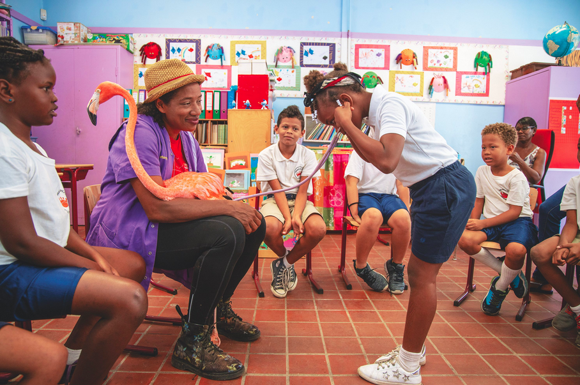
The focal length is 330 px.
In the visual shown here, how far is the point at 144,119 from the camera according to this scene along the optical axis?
138 centimetres

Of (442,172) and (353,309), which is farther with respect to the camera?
(353,309)

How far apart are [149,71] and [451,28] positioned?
4.85 metres

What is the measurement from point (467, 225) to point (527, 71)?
355 cm

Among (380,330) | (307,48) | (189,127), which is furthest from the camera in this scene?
(307,48)

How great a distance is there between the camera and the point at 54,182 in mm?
1010

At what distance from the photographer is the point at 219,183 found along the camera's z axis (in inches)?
58.4

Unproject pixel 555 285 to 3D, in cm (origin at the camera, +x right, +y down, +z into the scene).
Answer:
(143, 50, 178)

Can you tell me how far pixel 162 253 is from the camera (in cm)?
132

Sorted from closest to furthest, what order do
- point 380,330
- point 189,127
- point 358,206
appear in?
point 189,127, point 380,330, point 358,206

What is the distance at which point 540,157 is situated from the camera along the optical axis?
3.16 meters

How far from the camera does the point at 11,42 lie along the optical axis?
93 cm

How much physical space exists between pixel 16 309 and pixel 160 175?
62 cm

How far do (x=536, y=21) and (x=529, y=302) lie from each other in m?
4.63

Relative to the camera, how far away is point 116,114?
14.2ft

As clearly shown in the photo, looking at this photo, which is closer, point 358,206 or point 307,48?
point 358,206

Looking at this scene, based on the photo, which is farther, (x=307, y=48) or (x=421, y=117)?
(x=307, y=48)

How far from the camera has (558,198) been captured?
2.05m

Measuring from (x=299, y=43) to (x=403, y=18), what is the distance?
5.05ft

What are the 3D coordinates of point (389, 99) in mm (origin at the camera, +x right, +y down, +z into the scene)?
(391, -362, 1292)

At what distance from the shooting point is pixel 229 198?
1655 mm

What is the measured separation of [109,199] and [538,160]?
11.8 feet

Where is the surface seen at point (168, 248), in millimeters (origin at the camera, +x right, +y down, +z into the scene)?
(-484, 221, 1312)
